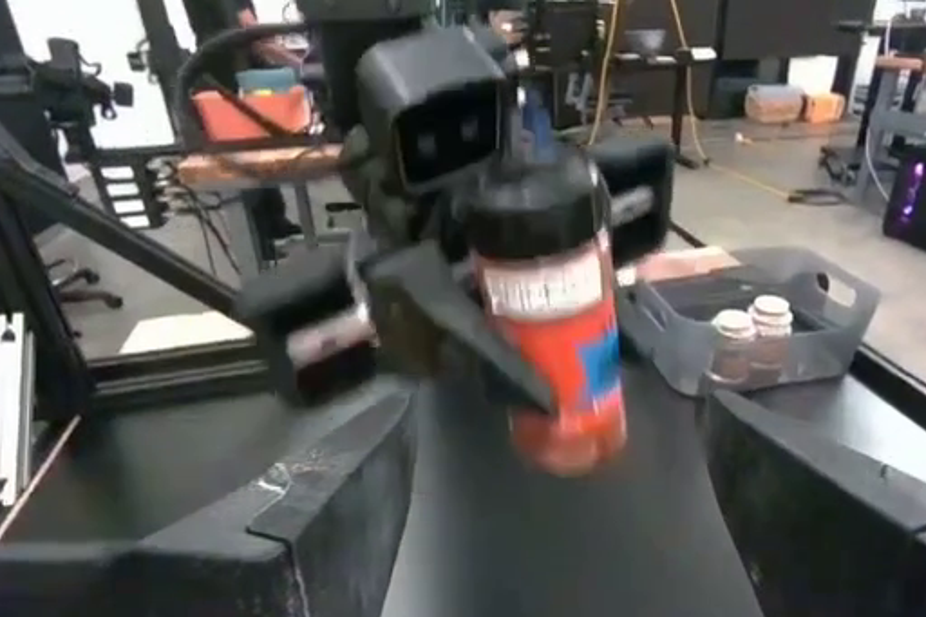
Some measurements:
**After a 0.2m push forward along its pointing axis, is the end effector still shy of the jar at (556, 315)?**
No

